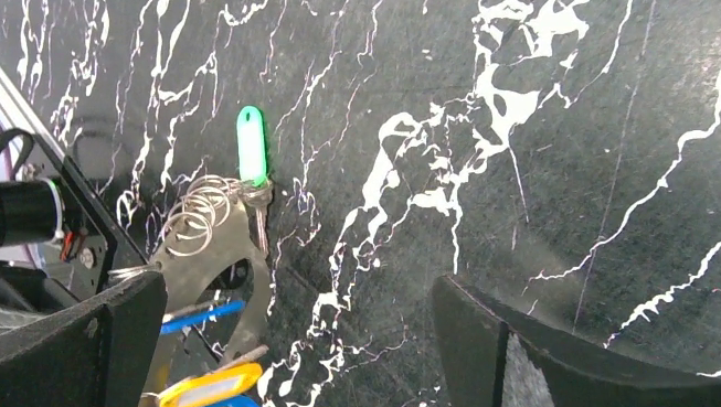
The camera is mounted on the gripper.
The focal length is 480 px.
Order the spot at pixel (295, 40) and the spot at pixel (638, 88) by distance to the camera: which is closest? the spot at pixel (638, 88)
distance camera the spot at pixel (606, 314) approx. 184 millimetres
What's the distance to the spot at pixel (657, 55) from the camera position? approx. 171 millimetres
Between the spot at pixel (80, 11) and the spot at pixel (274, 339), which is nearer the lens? the spot at pixel (274, 339)
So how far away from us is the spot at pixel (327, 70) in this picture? approx. 253 millimetres
